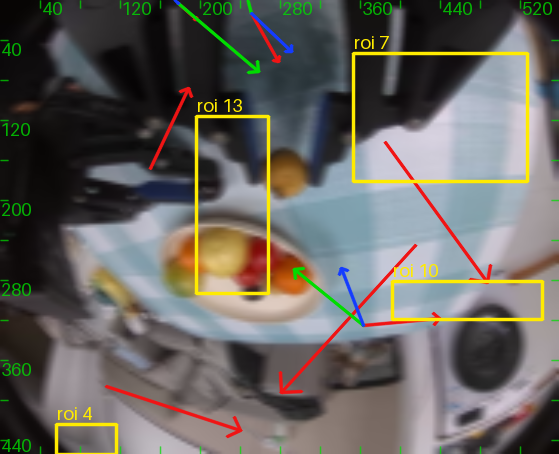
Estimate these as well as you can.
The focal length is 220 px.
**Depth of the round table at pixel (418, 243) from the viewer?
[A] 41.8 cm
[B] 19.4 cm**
B

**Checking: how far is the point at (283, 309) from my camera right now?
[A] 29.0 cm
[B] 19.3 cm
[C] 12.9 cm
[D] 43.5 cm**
A

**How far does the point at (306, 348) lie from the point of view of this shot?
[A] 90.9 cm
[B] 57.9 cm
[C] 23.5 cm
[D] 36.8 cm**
A

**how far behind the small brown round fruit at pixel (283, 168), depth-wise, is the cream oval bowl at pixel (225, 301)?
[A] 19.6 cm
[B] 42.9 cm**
A

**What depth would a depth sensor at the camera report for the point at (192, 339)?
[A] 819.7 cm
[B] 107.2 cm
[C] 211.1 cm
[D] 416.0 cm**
B

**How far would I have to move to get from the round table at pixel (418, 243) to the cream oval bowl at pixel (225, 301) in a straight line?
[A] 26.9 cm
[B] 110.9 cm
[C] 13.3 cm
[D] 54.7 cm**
A

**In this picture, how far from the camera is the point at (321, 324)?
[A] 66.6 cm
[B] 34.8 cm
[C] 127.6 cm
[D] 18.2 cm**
B

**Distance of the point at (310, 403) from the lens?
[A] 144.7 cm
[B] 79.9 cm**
B

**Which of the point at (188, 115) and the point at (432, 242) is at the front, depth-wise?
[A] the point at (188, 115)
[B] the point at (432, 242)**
A

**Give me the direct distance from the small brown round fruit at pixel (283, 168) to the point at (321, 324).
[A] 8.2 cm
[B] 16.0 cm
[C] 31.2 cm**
C

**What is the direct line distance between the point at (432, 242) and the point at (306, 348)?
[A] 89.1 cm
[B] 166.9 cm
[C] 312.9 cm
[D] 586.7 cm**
A

